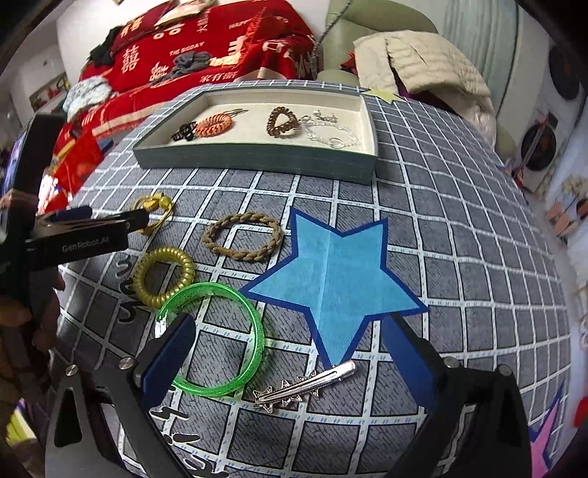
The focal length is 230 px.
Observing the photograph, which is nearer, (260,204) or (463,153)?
(260,204)

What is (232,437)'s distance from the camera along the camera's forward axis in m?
0.10

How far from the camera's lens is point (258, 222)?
0.19m

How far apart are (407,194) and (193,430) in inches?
10.60

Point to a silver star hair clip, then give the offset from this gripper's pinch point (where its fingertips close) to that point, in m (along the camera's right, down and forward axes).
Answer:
[305,382], offset (0.009, 0.038, -0.016)

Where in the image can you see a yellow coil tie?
(164, 276)

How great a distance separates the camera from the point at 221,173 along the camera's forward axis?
0.23 metres

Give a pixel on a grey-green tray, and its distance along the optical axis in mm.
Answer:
(257,159), 211 mm

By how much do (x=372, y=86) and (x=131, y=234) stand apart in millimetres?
750

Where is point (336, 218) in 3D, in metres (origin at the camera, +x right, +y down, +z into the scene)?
(0.041, -0.027, 0.187)

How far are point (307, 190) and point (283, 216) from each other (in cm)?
4.0

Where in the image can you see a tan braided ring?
[243,237]

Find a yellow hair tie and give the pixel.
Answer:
(154, 206)

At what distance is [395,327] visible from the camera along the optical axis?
0.09 m

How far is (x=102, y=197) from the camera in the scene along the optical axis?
22.4 cm

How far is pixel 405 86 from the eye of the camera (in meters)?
0.48

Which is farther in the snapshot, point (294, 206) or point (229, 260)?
point (294, 206)

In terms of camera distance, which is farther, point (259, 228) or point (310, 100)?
point (310, 100)

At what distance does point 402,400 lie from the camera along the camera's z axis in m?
0.11

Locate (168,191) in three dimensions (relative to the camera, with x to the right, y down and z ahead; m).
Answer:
(-0.129, -0.065, 0.215)

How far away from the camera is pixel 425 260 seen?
162 mm

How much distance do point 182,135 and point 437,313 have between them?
36.1 centimetres

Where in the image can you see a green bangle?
(215, 336)
